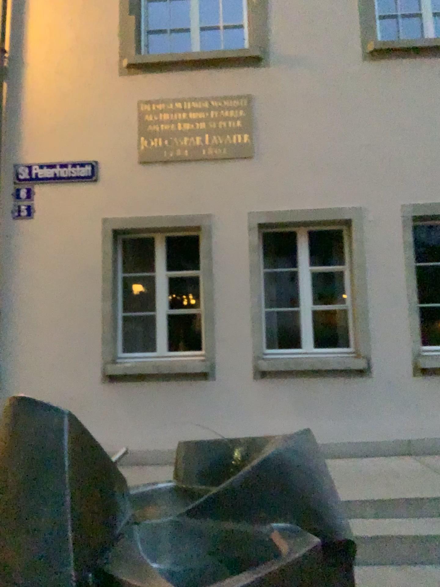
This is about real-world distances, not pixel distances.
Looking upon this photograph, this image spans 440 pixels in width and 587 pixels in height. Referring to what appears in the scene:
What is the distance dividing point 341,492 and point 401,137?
338 cm

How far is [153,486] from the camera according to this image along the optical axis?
200 centimetres

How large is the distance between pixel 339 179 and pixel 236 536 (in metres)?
3.91

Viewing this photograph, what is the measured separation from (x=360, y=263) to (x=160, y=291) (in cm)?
197

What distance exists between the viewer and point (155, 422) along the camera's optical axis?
15.1 ft

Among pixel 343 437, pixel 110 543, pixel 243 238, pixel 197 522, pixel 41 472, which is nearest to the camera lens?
pixel 41 472

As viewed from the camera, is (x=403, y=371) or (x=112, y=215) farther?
(x=112, y=215)

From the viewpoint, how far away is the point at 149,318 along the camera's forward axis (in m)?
4.91

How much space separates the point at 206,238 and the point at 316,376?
1.68m

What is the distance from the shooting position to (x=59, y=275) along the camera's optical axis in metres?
4.84

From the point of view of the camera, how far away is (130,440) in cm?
455

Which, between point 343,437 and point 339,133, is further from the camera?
point 339,133

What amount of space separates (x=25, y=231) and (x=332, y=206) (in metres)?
3.05

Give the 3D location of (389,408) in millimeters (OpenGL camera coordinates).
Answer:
(1557, -1104, -4477)

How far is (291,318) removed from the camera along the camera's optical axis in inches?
191

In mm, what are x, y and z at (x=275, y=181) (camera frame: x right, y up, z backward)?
(550, 1042, -4824)

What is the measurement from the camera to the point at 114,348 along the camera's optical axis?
4.84 meters

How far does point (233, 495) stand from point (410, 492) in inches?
89.5

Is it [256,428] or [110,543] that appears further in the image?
[256,428]

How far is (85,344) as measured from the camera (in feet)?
15.5

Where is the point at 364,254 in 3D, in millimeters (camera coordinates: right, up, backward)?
(1384, 310, -4672)

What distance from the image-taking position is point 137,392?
4.65m

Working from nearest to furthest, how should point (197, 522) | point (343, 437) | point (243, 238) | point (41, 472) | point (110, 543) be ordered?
point (41, 472) < point (110, 543) < point (197, 522) < point (343, 437) < point (243, 238)
